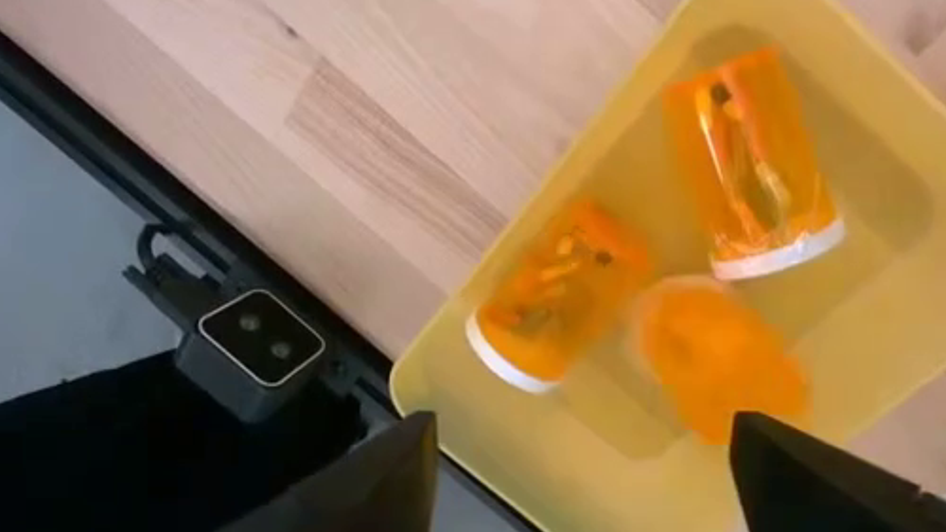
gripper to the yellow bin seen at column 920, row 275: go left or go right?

It's right for the yellow bin seen at column 920, row 275.

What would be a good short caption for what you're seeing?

Orange containers in a yellow bin

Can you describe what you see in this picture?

A yellow bin holding three translucent orange containers, at least two with white lids, sits on a light wooden surface, with a small black camera-like device mounted on a dark rail nearby and my gripper's dark fingers at the bottom edge.

